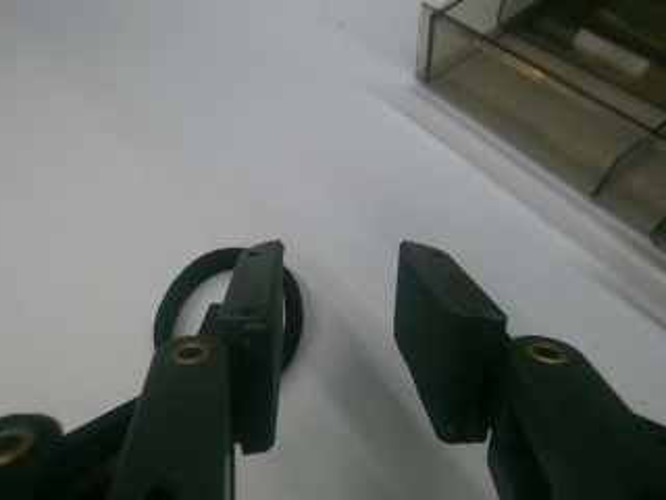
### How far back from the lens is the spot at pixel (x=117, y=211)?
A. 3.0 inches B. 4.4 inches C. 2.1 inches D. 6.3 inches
D

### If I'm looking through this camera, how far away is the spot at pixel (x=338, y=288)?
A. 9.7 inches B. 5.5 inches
B

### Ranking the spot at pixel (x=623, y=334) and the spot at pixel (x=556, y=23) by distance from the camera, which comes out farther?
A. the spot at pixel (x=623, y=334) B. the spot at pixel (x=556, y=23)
B

